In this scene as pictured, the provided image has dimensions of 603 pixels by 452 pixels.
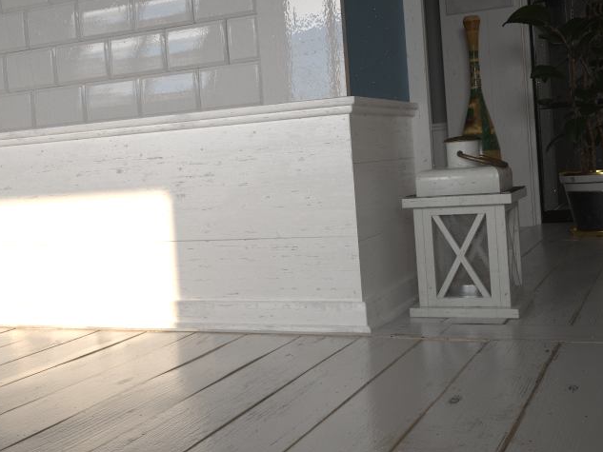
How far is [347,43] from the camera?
2127 mm

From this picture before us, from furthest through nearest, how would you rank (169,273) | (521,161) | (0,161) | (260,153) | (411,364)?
1. (521,161)
2. (0,161)
3. (169,273)
4. (260,153)
5. (411,364)

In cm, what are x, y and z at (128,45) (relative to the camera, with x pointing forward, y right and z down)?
(233, -49, -51)

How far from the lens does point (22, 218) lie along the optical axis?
2573 mm

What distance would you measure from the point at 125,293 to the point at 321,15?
98cm

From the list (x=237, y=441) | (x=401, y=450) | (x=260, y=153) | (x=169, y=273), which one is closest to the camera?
(x=401, y=450)

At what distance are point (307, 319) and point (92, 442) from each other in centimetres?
86

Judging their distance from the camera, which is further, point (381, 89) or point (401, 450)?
point (381, 89)

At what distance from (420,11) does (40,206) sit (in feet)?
4.29

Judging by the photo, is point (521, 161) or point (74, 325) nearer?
point (74, 325)

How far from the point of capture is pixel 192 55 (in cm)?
225

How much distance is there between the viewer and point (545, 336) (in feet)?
6.44

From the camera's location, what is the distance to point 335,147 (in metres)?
2.14

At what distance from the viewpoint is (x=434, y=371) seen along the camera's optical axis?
173cm

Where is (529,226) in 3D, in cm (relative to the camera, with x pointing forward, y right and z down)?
(456, 122, 0)

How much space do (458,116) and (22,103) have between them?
108 inches

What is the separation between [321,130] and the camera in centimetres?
215

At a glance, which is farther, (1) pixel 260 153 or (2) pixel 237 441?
(1) pixel 260 153

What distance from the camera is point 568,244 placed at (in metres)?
3.68

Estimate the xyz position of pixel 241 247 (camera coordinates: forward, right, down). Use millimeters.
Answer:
(2276, -162, 59)

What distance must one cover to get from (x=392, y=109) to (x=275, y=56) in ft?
1.40

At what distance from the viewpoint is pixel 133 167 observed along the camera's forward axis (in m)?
2.39

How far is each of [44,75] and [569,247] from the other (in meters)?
2.22
